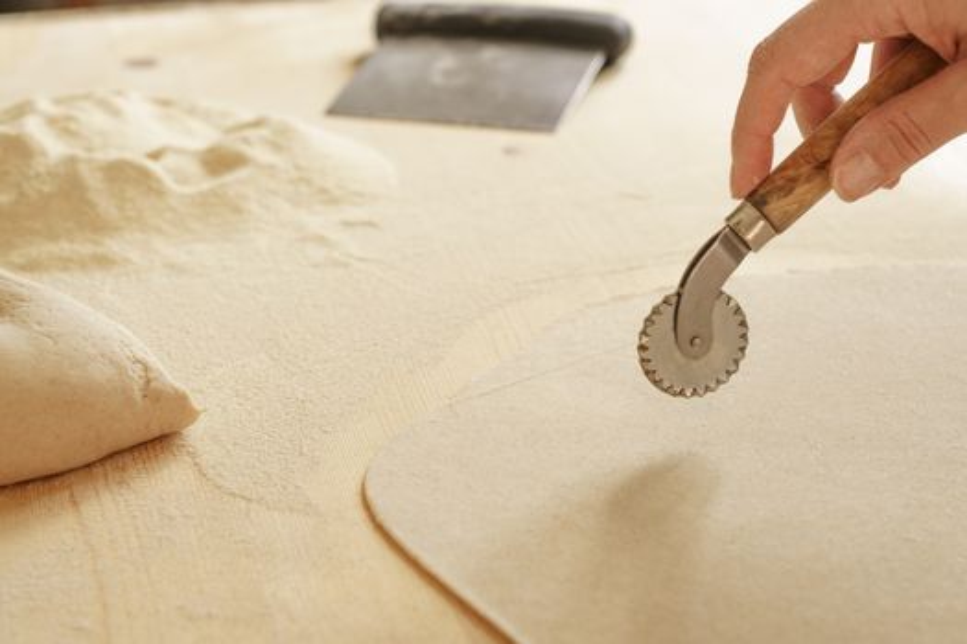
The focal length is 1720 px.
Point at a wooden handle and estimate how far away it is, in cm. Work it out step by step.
Position in the image: (827, 138)
Edge pixels: (763, 214), (927, 46)
Span in the image = sqrt((927 - 763)^2 + (214 - 46)^2) = 235 px
True span ≈ 7.2 cm
Depth = focal length * true span / span in the image = 1720 * 7.2 / 235 = 52.7 cm
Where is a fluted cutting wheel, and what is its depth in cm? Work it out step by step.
Position in the image: (686, 367)
Edge pixels: (641, 365), (746, 333)
Span in the image = sqrt((746 - 641)^2 + (365 - 333)^2) = 110 px
True span ≈ 3.5 cm
Depth = focal length * true span / span in the image = 1720 * 3.5 / 110 = 54.7 cm
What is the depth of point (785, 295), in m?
0.62
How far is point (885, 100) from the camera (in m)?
0.53
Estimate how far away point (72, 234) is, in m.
0.66
